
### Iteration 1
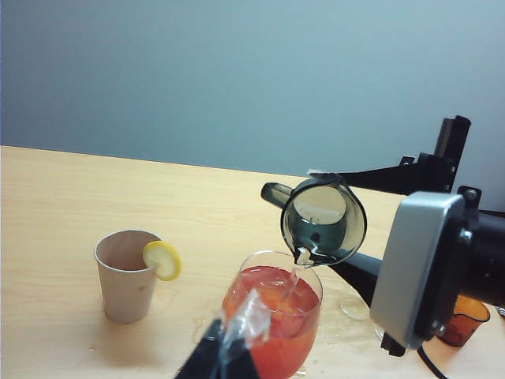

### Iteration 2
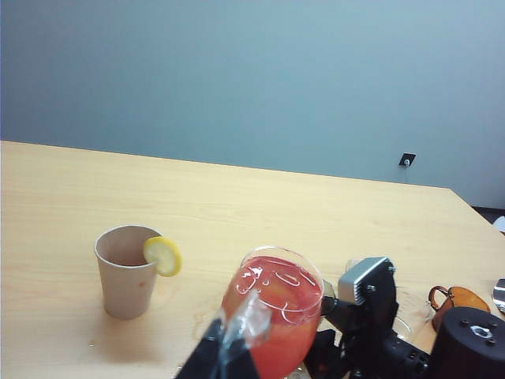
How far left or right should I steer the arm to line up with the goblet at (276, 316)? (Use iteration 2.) right by 20mm
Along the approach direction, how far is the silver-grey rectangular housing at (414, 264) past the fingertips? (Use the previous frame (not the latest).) approximately 62mm
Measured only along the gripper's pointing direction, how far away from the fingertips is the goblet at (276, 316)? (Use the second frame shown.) approximately 109mm
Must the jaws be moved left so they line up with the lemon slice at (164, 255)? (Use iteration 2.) yes
